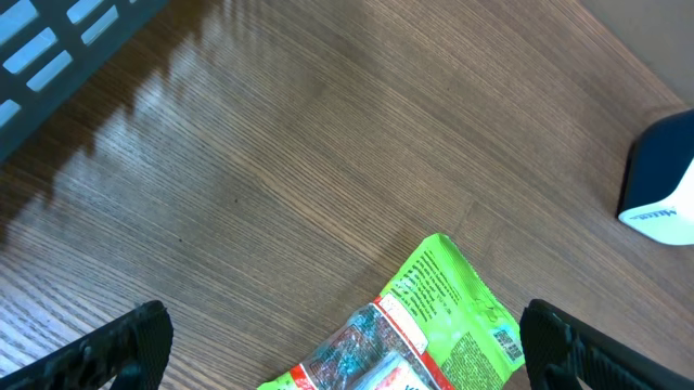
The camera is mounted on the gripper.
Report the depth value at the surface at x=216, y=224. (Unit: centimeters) 24.6 cm
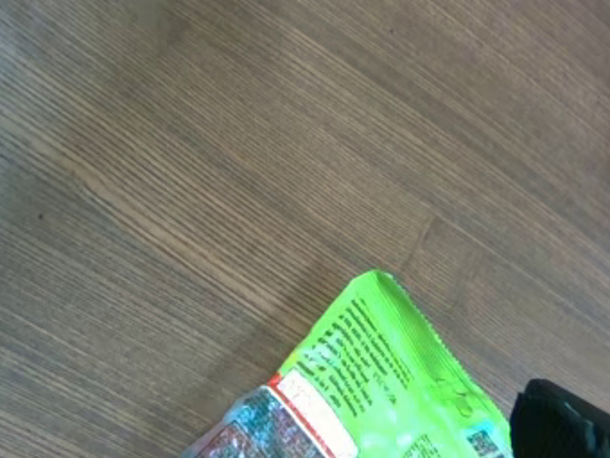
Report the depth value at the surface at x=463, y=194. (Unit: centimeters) 33.6 cm
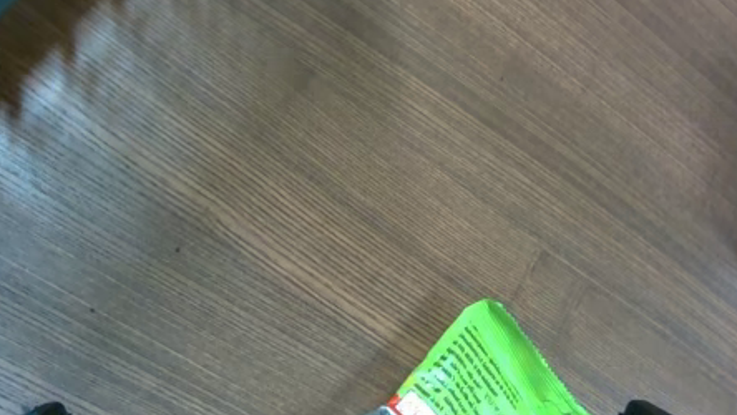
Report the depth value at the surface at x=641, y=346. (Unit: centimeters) 32.7 cm
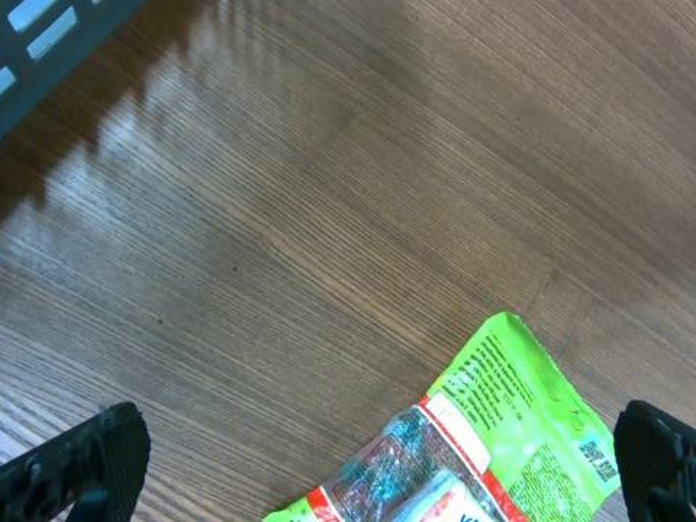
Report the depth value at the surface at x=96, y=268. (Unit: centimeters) 24.2 cm
